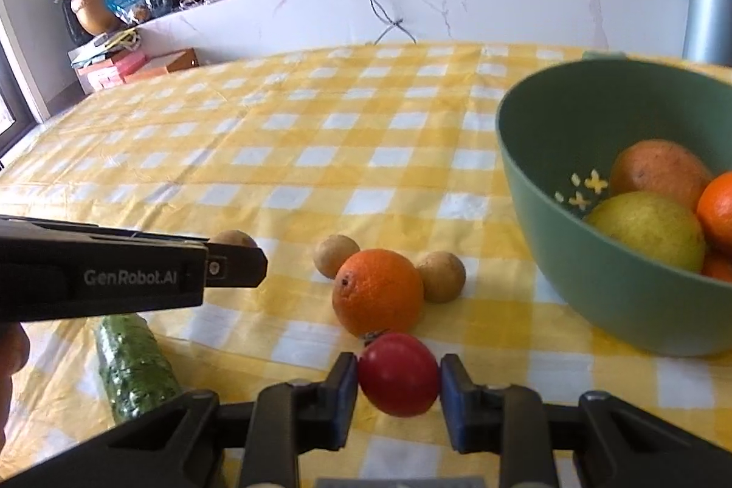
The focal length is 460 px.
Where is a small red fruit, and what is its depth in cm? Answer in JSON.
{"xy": [399, 380], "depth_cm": 12.6}
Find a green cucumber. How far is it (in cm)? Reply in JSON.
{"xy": [135, 370], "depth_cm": 18.3}
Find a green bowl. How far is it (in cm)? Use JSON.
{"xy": [638, 309], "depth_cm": 15.5}
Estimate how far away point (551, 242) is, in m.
0.17
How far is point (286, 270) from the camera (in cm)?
26.9
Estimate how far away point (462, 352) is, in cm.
21.4
